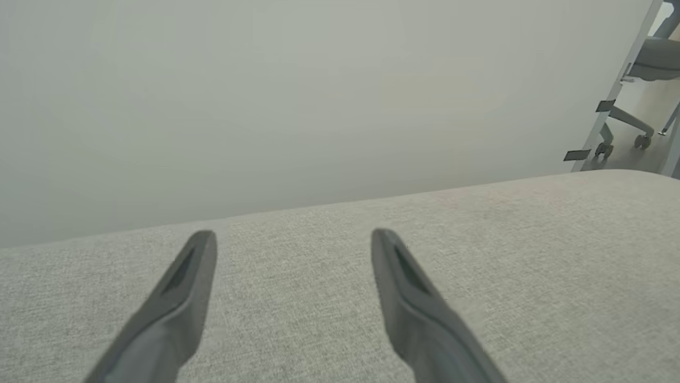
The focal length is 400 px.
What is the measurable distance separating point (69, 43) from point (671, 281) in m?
0.522

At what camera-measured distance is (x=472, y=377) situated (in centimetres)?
6.6

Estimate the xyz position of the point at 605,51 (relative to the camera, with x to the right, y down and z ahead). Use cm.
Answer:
(41.0, -21.8, 68.1)

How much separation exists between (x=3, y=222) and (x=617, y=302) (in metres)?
0.565

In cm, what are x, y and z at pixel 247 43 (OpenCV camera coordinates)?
(-10.0, -16.1, 42.2)

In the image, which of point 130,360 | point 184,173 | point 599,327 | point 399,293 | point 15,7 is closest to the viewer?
point 130,360

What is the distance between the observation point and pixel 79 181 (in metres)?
0.408

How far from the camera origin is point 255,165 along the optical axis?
1.632 ft

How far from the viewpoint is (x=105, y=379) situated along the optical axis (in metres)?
0.056

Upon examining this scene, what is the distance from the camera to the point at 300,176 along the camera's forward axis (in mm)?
537

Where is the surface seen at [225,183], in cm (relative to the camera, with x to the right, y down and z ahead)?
(-14.7, -1.1, 49.1)

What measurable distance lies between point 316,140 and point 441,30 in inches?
8.10

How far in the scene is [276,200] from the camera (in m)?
0.540

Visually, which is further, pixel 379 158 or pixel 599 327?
pixel 379 158

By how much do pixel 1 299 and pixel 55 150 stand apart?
10.71 inches

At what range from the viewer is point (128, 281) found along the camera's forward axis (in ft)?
0.641

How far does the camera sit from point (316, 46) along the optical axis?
459mm

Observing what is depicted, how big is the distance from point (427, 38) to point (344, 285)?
40.1 centimetres

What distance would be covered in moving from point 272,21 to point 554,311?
368 millimetres

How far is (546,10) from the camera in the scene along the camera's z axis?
1.924 feet

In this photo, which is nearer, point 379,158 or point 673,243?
point 673,243

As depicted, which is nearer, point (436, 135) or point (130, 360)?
point (130, 360)

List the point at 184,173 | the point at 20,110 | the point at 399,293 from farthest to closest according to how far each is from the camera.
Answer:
the point at 184,173 > the point at 20,110 > the point at 399,293
